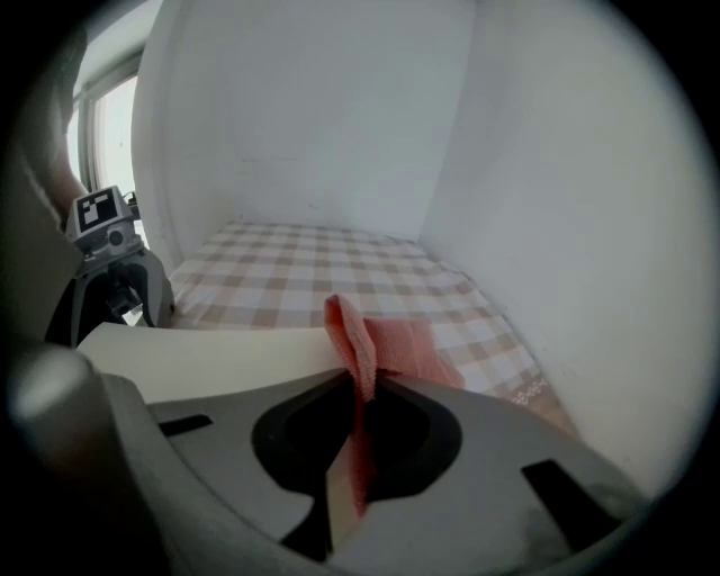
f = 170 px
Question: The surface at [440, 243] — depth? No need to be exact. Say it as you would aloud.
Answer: Fifty centimetres.

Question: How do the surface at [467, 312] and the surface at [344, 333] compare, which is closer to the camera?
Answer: The surface at [344, 333].

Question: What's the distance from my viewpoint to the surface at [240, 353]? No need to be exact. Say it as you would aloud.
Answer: Ten centimetres.

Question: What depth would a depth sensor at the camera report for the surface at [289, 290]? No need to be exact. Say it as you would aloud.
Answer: Twenty-five centimetres.

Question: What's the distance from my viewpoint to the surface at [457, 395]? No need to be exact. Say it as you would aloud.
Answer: Six centimetres.

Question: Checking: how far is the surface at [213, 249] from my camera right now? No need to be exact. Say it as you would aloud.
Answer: Thirty centimetres.

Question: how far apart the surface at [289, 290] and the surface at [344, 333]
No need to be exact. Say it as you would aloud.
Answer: Eighteen centimetres.

